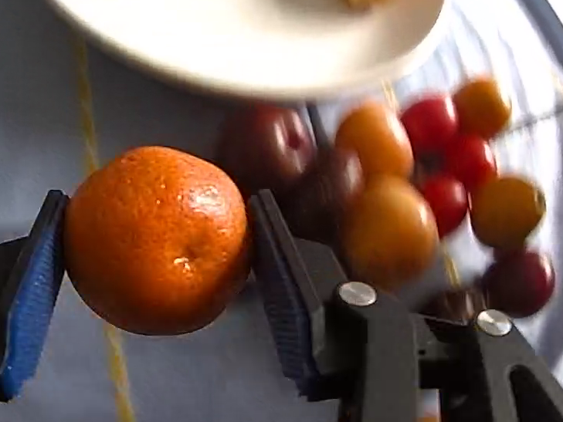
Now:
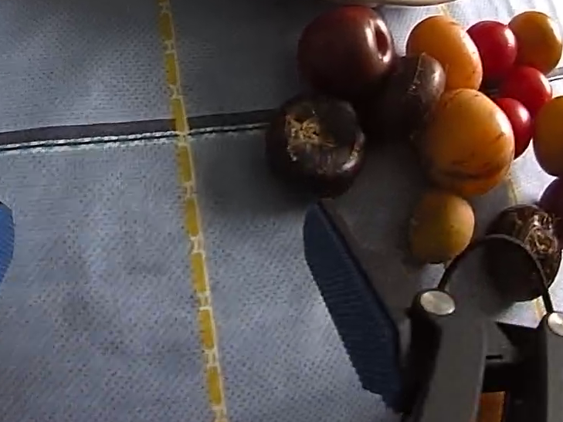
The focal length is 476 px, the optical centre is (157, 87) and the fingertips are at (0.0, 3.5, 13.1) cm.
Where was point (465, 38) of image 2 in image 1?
[393, 124]
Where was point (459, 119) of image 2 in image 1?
[376, 218]
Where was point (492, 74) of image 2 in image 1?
[429, 151]
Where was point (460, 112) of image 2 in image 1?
[377, 211]
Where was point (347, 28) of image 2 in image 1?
[259, 136]
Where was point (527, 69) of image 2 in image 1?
[470, 138]
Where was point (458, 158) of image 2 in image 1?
[373, 257]
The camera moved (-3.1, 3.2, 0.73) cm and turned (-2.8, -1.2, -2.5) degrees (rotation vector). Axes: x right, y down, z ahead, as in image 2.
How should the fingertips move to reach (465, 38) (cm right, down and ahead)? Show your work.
In image 1: (393, 124)
Lens distortion: too large to triangulate
Estimated depth ≈ 17.4 cm
Right of the camera ≈ 13.3 cm
Down from the camera ≈ -2.1 cm
From the fingertips = (right, down, depth) − fingertips = (13.3, -2.1, 17.4) − (0.0, 3.5, 13.1) = (13.3, -5.6, 4.3) cm
If I closed now, would that point be between the fingertips? no
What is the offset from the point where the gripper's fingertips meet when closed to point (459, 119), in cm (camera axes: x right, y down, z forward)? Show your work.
In image 1: (376, 218)
Lens distortion: too large to triangulate
Estimated depth ≈ 15.4 cm
Right of the camera ≈ 11.5 cm
Down from the camera ≈ 1.2 cm
From the fingertips = (right, down, depth) − fingertips = (11.5, 1.2, 15.4) − (0.0, 3.5, 13.1) = (11.5, -2.3, 2.3) cm
If I closed now, would that point be between the fingertips? no
